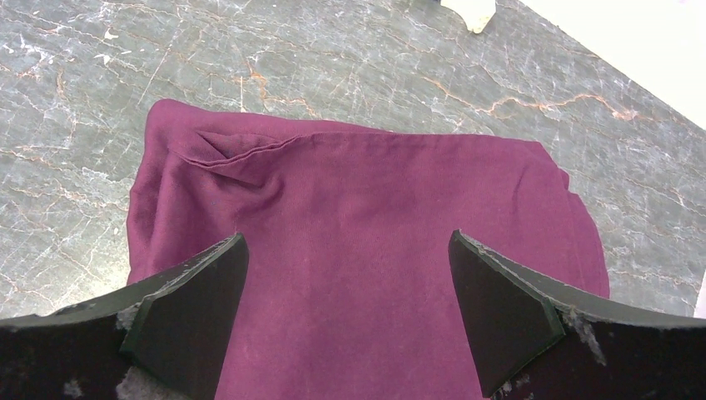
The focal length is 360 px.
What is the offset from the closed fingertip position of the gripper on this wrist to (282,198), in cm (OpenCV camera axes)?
(-4.5, -1.8, 9.5)

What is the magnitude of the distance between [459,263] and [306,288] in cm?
12.7

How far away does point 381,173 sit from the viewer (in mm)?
249

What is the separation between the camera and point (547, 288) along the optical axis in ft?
0.287

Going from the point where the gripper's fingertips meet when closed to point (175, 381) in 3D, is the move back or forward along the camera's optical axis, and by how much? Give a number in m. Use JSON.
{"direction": "back", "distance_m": 0.062}

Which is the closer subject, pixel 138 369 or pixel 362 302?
pixel 138 369

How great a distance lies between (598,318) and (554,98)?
404mm

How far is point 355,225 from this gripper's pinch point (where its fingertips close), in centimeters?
10.4

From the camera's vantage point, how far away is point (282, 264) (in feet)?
0.776

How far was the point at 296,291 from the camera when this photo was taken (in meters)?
0.234

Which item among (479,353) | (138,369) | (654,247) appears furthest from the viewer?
(654,247)

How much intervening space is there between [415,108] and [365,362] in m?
0.241

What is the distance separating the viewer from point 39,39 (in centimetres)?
31.0

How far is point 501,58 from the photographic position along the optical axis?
15.82 inches

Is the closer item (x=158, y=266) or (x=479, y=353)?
(x=479, y=353)

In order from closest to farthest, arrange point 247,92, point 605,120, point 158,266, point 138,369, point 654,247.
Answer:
point 138,369
point 158,266
point 247,92
point 654,247
point 605,120

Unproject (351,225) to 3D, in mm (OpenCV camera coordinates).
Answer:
(0, 17, 253)

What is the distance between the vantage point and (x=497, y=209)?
0.257 meters

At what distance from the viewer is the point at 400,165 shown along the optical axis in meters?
0.251

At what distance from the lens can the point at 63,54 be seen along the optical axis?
1.019ft

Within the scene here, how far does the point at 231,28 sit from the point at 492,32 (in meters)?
0.287

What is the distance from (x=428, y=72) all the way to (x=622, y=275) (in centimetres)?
27.8

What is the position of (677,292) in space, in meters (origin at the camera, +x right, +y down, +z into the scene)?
(0.322, 0.090, 0.353)

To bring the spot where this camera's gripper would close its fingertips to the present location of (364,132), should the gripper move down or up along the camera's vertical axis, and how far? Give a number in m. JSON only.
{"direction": "up", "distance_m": 0.062}

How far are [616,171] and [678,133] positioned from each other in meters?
0.115

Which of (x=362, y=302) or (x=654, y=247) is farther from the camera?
(x=654, y=247)

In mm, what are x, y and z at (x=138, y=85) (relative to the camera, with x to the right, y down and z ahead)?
(-187, -102, 314)
